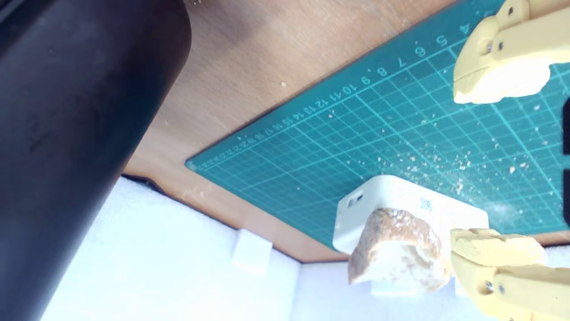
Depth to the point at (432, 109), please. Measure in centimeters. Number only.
26.0
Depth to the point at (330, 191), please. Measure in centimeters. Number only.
40.8
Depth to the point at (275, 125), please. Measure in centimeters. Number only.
32.6
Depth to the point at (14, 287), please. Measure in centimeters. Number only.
11.9
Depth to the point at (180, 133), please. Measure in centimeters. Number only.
38.9
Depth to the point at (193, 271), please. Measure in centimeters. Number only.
54.6
